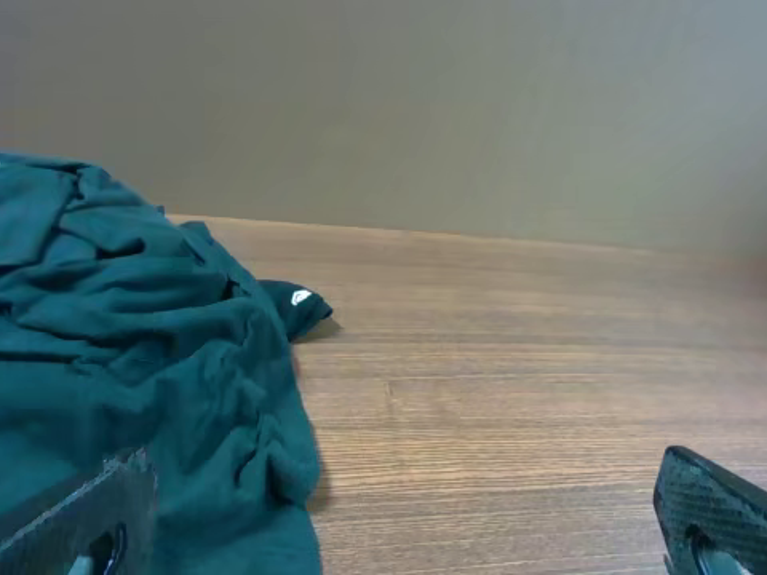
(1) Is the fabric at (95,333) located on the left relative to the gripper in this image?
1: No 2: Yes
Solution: 2
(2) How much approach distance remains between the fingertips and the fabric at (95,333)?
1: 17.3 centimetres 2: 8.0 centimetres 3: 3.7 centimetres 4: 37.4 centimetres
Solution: 1
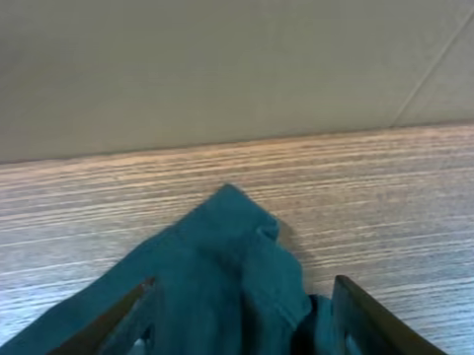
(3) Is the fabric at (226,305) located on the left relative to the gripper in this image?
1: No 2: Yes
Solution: 2
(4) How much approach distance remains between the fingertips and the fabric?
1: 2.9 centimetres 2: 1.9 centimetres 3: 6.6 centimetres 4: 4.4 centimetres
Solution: 4
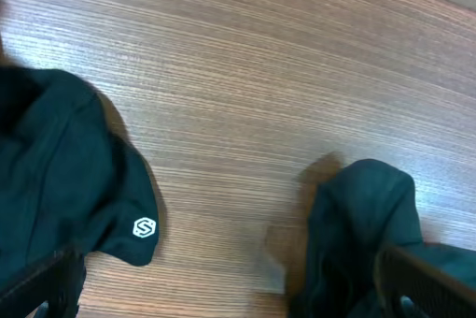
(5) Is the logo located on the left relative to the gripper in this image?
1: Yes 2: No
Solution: 1
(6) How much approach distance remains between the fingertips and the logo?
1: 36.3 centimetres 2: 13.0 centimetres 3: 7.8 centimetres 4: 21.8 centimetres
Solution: 2
